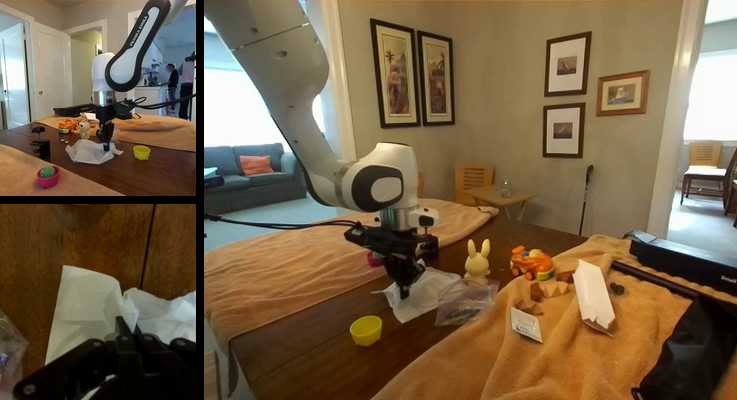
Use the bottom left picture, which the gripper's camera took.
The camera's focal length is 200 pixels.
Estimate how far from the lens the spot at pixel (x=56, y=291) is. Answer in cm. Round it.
It's 18 cm away.

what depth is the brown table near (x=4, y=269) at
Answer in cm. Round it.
Close to 17 cm.

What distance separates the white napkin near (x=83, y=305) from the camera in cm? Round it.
Close to 19 cm.

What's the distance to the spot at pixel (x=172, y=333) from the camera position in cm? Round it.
The camera is 19 cm from the spot at pixel (x=172, y=333).

